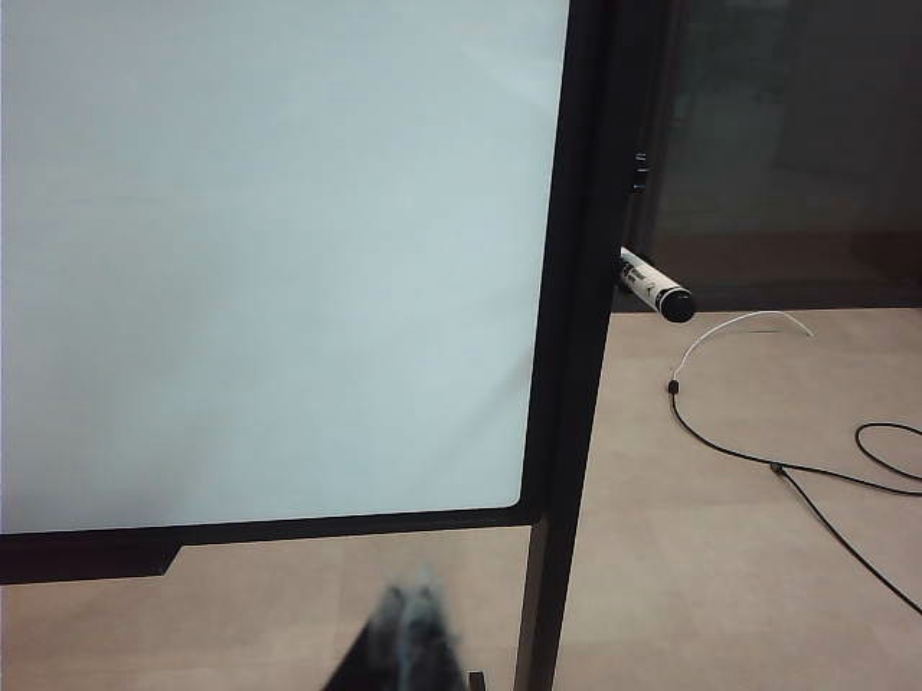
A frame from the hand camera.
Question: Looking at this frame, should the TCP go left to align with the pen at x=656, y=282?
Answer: no

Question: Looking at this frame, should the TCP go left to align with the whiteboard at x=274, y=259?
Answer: yes

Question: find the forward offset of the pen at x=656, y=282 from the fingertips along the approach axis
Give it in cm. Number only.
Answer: 21.6

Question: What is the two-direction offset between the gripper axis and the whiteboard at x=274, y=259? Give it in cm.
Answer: 9.6 left, then 5.8 down

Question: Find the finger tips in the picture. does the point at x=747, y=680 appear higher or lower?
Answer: lower

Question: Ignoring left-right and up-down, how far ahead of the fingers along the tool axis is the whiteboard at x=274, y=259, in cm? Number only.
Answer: 24.5

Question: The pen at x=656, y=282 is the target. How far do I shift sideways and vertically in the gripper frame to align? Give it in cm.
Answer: 9.2 right, then 5.4 down

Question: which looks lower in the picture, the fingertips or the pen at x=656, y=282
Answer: the fingertips

